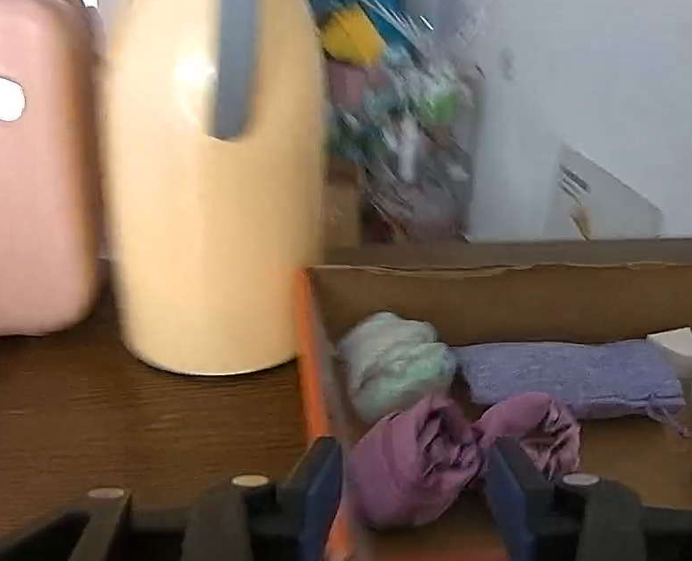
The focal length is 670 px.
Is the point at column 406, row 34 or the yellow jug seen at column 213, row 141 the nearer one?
That's the yellow jug seen at column 213, row 141.
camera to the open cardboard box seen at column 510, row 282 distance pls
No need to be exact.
Approximately 42cm.
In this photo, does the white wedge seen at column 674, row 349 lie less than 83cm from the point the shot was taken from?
yes
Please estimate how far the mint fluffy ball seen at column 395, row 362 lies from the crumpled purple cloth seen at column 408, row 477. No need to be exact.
9cm
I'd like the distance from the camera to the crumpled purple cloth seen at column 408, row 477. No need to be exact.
28cm, roughly.
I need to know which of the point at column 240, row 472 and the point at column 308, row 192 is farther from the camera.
The point at column 308, row 192 is the farther one.
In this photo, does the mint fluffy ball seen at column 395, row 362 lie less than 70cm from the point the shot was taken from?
yes
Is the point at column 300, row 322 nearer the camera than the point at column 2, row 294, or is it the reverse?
It looks like the point at column 300, row 322 is nearer.
